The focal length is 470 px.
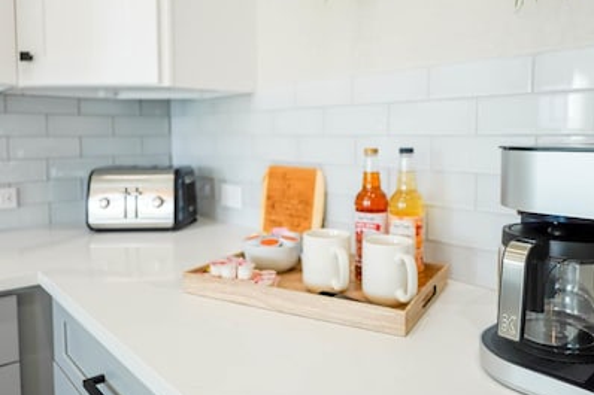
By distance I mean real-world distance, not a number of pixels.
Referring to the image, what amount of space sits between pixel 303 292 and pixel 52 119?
132 cm

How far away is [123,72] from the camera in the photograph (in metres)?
1.32

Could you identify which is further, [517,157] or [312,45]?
[312,45]

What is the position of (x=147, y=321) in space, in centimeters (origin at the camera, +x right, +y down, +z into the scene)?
(-27, 22, 89)

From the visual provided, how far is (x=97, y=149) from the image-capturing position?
6.12 ft

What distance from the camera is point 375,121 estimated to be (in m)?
1.19

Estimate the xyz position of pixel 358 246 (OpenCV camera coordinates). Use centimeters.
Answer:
(14, 11, 104)

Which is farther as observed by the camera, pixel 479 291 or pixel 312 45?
pixel 312 45

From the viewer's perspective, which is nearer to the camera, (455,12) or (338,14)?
(455,12)

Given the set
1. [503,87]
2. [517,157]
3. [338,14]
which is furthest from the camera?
[338,14]

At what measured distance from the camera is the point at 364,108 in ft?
3.96

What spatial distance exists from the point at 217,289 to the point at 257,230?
63 cm

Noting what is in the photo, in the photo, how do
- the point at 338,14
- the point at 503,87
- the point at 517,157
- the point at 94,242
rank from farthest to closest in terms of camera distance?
the point at 94,242 > the point at 338,14 > the point at 503,87 > the point at 517,157

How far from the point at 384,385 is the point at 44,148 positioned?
1571 millimetres

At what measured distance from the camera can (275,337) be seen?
2.64 ft

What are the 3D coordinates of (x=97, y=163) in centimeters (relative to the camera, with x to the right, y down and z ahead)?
(-77, -14, 188)

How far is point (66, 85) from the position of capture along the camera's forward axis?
54.2 inches

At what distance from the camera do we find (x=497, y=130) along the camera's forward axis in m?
0.96

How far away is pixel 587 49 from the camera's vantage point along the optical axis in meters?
0.81

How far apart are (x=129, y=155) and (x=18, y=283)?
0.84m

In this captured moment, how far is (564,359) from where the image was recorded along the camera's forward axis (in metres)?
0.61

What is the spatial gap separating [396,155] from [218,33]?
686 millimetres

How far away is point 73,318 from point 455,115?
3.08 ft
